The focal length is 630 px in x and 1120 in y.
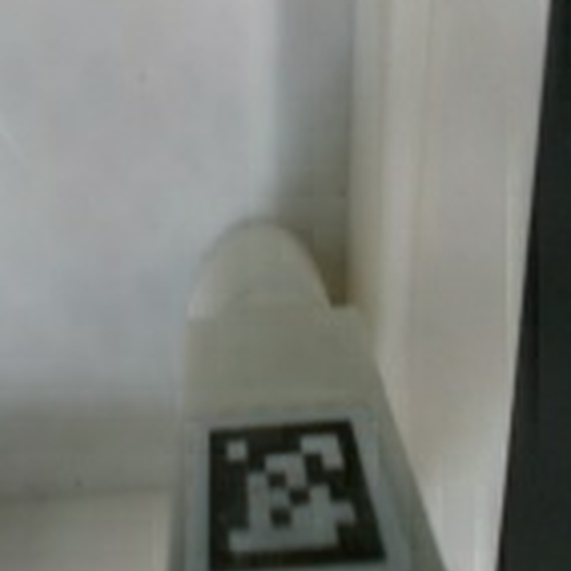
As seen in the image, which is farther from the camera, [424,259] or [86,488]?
[86,488]

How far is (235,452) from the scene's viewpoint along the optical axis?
7.9 cm

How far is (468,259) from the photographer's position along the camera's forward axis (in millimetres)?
115

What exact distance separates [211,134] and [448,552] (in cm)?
6.7

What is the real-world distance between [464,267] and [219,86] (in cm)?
5.2

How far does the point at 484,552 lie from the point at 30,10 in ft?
0.352

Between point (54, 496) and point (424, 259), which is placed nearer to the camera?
point (424, 259)

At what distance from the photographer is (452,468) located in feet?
0.402

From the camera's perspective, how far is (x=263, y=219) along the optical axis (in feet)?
0.447

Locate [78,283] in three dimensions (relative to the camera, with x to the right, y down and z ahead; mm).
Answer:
(-44, 0, 133)

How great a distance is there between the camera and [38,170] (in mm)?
128

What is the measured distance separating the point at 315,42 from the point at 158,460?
0.204 ft

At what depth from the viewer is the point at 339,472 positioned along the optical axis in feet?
0.251

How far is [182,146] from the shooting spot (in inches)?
5.17

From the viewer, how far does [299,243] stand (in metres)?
0.137

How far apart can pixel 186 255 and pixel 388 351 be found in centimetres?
4.5

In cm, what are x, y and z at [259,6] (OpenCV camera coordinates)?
(-0.5, -3.2, 12.9)

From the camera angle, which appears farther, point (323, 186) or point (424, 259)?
point (323, 186)

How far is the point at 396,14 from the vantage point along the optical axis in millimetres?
106

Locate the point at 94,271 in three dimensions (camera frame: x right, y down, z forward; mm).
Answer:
(-41, -2, 133)
